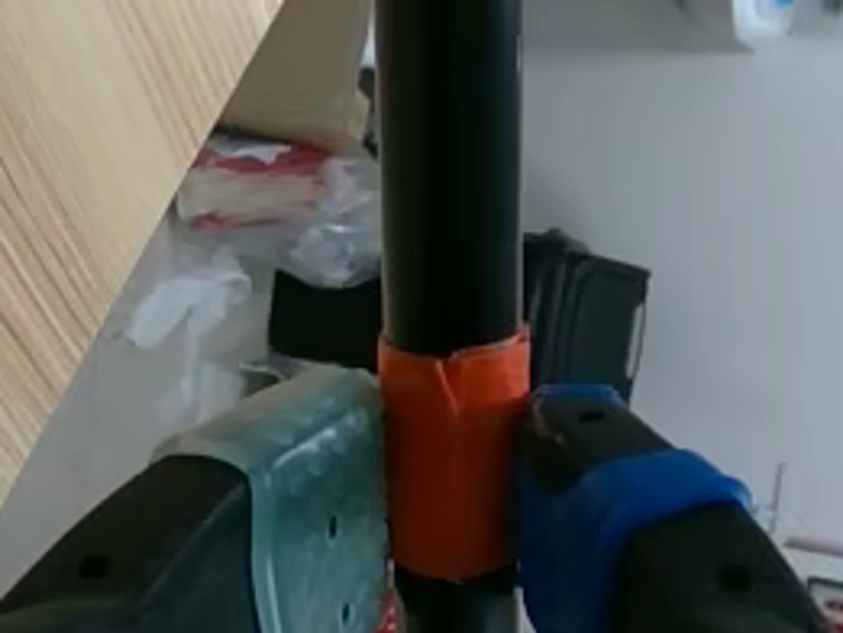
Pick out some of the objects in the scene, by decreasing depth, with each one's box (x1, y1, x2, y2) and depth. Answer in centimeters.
black suitcase: [268, 233, 649, 397], 201.5 cm
clear plastic bag: [123, 239, 252, 433], 190.8 cm
clear plastic bag: [174, 132, 381, 287], 181.4 cm

